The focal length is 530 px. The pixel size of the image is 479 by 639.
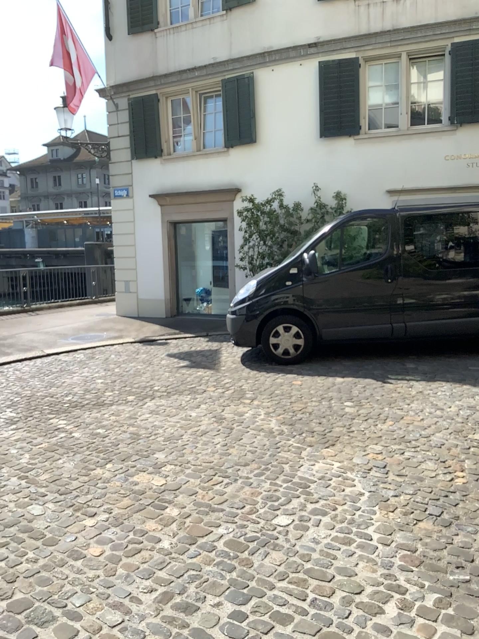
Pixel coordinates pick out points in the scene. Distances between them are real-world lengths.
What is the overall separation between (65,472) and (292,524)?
5.66 feet

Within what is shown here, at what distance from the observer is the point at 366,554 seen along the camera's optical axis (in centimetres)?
253

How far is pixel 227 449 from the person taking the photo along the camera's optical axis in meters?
3.95

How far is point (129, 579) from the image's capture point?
2420mm

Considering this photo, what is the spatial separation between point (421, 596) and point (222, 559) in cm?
90

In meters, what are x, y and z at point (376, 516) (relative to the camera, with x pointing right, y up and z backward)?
(0.73, -1.07, -2.87)

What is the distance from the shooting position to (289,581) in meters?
2.35

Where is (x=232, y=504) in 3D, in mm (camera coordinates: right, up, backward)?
(-49, -1079, -3090)

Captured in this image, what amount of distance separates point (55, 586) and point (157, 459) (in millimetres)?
1467

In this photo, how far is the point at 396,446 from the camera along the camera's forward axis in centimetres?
385

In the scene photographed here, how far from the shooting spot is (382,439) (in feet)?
13.1

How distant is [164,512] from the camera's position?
3.04 meters

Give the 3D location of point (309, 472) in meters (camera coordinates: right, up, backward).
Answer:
(0.45, -1.01, -3.49)

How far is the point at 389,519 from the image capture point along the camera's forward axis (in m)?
2.84

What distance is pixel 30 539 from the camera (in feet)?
9.30
